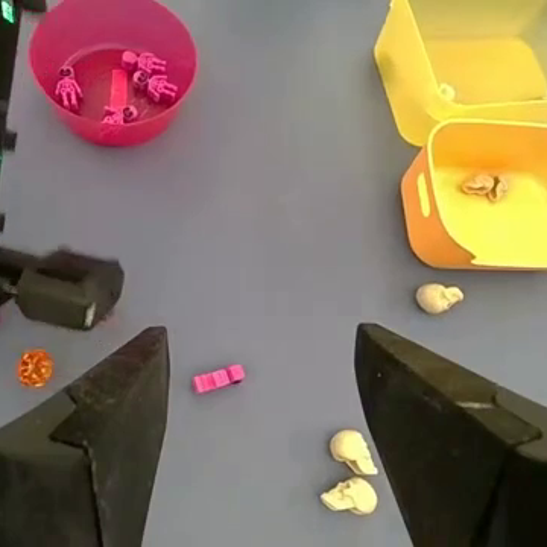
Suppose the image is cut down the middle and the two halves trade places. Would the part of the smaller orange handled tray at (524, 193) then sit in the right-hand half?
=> no
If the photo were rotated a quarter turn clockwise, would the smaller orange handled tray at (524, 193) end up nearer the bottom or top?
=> bottom
